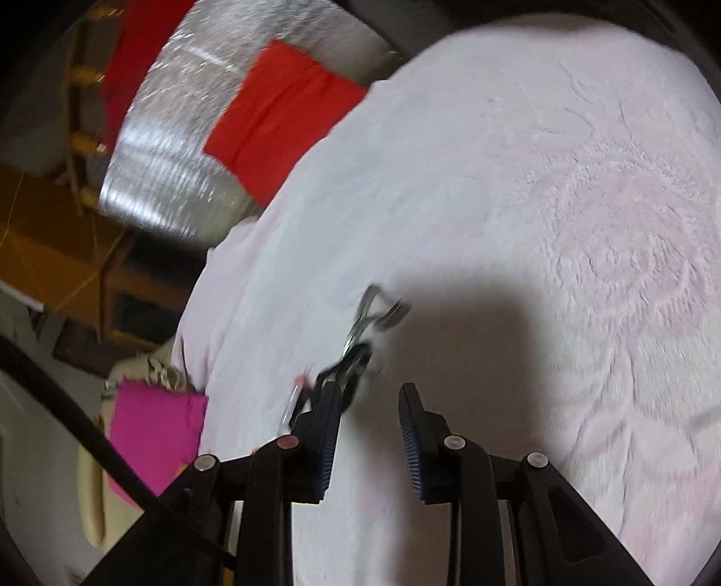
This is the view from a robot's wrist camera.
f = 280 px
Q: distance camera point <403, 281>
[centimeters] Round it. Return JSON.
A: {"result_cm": 19}
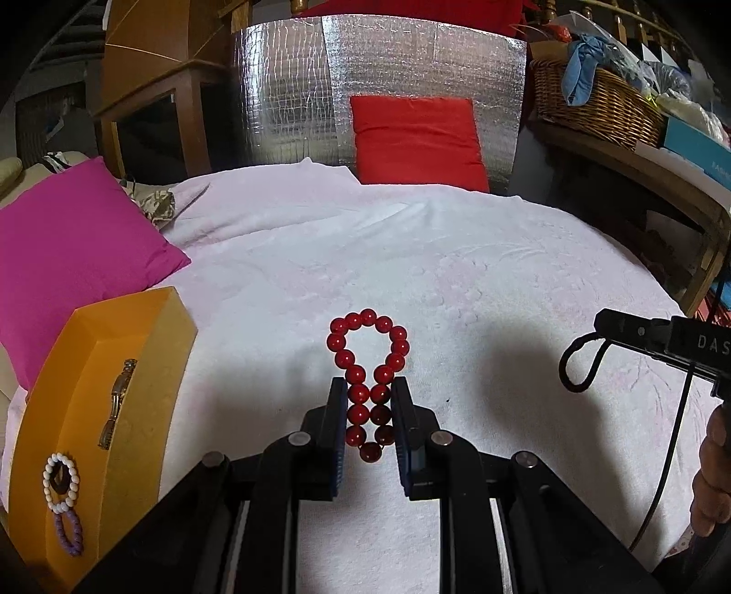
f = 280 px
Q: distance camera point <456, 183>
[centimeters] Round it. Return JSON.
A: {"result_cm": 71}
